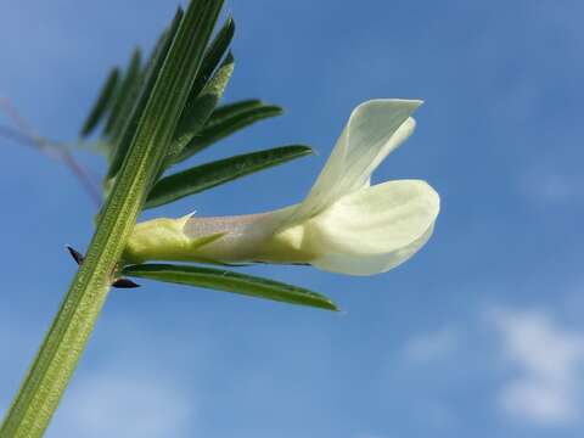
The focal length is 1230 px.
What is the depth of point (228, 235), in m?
0.101
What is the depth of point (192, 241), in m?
0.100
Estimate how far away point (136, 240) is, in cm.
9.5
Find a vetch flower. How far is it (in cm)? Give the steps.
Position in the image: (325, 212)
Endpoints: (125, 258), (425, 183)
Size in the image = √((425 − 125)² + (258 − 183)²) = 309 px
True size ≈ 2.6 cm
Depth = focal length × true size / size in the image = 1230 × 2.6 / 309 = 10.3 cm
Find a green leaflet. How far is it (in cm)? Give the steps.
Position in the image: (229, 284)
Endpoints: (127, 267), (333, 303)
Size in the image = √((333 − 127)² + (303 − 267)²) = 209 px
True size ≈ 1.6 cm
Depth = focal length × true size / size in the image = 1230 × 1.6 / 209 = 9.4 cm
